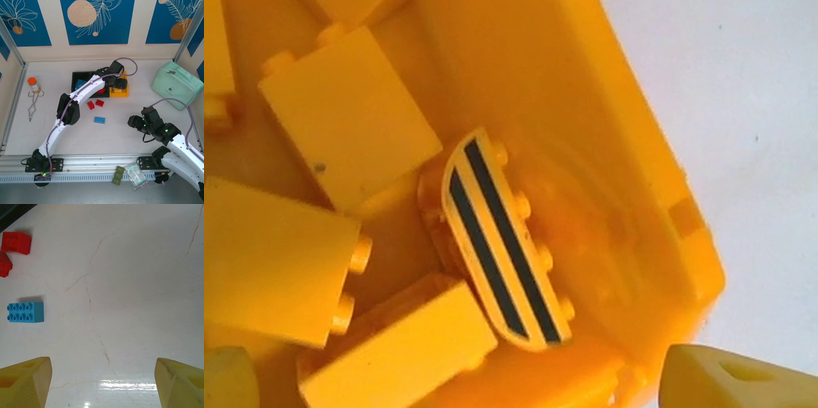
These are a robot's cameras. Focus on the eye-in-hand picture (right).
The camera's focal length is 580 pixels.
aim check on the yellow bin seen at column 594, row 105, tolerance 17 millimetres No
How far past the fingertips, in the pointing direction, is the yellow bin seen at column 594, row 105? Around 4.5 centimetres forward.
